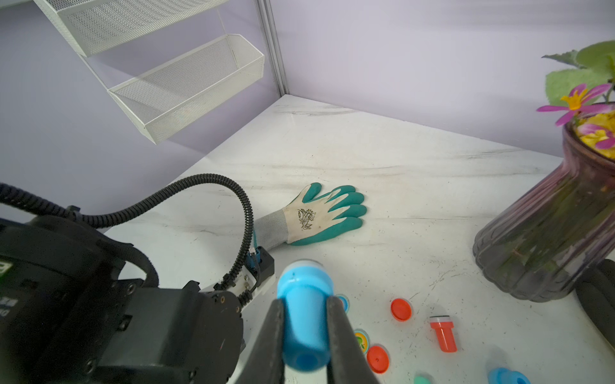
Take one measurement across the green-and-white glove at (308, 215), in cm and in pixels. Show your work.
Real size: about 11.1 cm
Edge pixels: (303, 189), (315, 242)
Apparent size = sqrt((315 - 303)^2 + (242 - 189)^2) = 54 px
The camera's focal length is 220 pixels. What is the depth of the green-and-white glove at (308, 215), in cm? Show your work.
Depth = focal length * real size / apparent size = 220 * 11.1 / 54 = 45.2 cm
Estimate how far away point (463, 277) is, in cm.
31.6
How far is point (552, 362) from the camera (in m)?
0.245
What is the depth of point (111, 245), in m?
0.153
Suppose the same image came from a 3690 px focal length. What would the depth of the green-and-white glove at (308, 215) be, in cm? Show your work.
Depth = focal length * real size / apparent size = 3690 * 11.1 / 54 = 758.5 cm
